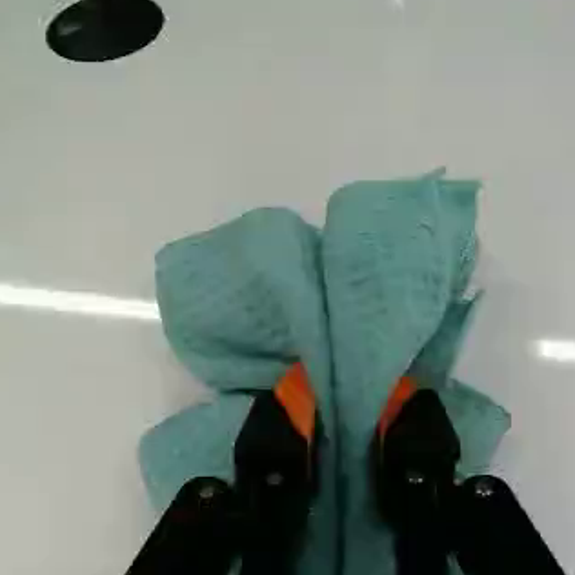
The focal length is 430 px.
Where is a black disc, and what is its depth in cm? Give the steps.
Location: (108, 26)
Endpoints: (48, 41), (163, 12)
Size in the image = √((163 − 48)² + (41 − 12)²) = 119 px
Physical size ≈ 8.8 cm
Depth = focal length × physical size ÷ size in the image = 430 × 8.8 ÷ 119 = 31.8 cm
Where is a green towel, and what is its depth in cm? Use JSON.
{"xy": [359, 299], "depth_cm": 16.1}
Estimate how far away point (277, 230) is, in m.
0.198
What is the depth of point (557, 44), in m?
0.326
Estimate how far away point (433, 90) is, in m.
0.301
